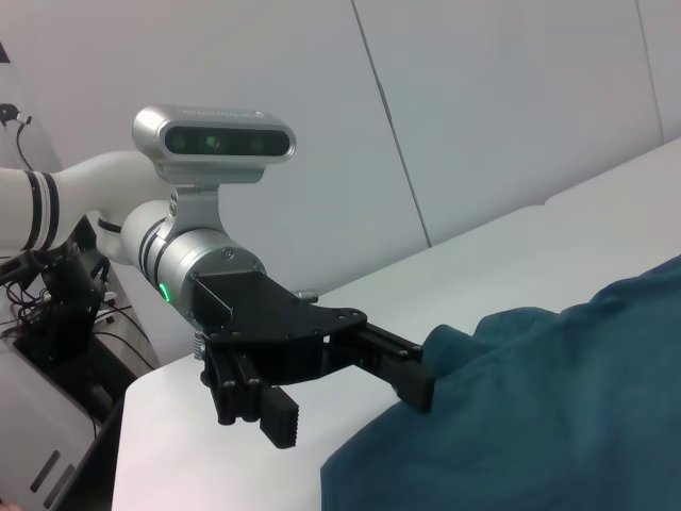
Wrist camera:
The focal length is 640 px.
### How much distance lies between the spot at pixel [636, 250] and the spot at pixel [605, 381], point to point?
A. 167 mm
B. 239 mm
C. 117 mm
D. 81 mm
B. 239 mm

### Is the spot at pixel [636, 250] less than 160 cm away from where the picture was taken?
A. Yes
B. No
A. Yes

